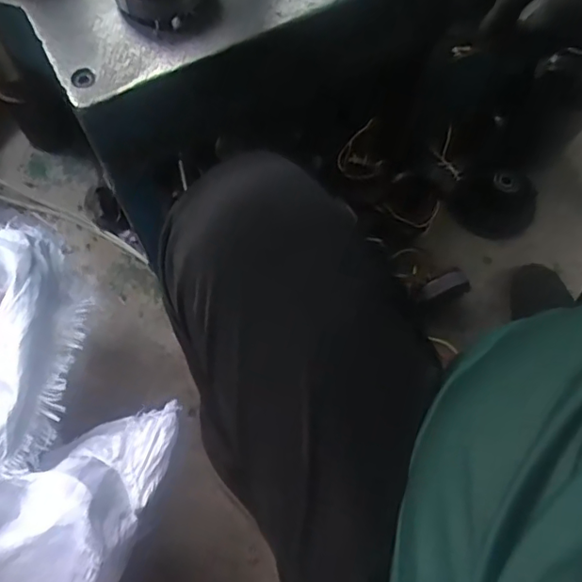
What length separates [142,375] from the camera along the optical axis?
0.87 m

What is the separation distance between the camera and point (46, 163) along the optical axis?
0.97 metres

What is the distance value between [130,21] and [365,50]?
298 millimetres

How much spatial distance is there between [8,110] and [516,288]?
3.058 feet

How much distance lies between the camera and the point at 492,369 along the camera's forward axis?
37.1 cm

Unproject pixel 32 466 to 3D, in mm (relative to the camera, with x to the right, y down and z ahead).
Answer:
(-246, 166, 539)

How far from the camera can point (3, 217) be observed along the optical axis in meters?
0.94

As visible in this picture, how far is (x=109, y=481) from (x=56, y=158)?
641 mm

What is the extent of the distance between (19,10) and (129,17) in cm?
10.9

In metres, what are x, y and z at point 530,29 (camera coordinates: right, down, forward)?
(0.187, -0.204, 0.427)

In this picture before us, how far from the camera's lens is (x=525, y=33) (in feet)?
1.41

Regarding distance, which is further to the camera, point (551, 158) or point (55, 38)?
point (551, 158)

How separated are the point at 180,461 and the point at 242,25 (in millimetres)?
589

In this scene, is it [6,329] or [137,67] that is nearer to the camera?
[137,67]

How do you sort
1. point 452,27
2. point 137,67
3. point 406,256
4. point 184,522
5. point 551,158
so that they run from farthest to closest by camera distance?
point 551,158 → point 406,256 → point 184,522 → point 452,27 → point 137,67

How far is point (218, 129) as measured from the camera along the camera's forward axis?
737 mm

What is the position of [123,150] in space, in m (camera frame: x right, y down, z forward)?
(-0.172, -0.145, 0.563)

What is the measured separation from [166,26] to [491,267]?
672mm

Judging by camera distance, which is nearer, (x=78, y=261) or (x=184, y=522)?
(x=184, y=522)

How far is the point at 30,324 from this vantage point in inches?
22.71

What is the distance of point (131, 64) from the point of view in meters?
0.49

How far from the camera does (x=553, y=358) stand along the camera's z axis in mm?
334

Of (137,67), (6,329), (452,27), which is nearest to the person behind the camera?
(137,67)
